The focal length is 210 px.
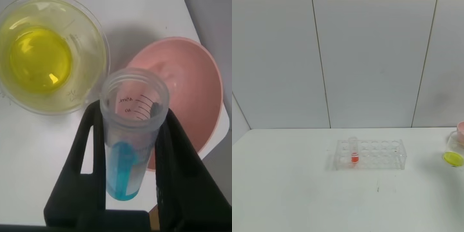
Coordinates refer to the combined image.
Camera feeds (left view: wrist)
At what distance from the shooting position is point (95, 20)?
24.9cm

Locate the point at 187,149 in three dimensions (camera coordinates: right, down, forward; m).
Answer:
(0.030, 0.014, 0.089)

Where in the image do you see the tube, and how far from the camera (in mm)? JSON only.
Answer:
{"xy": [128, 151], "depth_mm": 112}

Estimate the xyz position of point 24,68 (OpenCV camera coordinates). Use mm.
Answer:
(-100, -52, 226)

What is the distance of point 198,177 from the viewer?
0.08 metres

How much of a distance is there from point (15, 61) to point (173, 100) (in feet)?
0.67

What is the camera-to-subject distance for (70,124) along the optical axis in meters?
0.27

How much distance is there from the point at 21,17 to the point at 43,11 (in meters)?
0.02

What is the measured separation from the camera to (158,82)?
0.12m

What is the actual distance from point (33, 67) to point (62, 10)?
7.1cm

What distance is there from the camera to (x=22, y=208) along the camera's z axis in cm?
26.0

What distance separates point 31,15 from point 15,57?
0.158ft

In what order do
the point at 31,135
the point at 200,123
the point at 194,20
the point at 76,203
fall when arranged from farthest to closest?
1. the point at 194,20
2. the point at 200,123
3. the point at 31,135
4. the point at 76,203

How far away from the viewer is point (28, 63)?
0.23m

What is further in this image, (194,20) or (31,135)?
(194,20)

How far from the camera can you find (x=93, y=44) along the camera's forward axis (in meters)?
0.25

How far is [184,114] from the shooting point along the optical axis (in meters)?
0.29
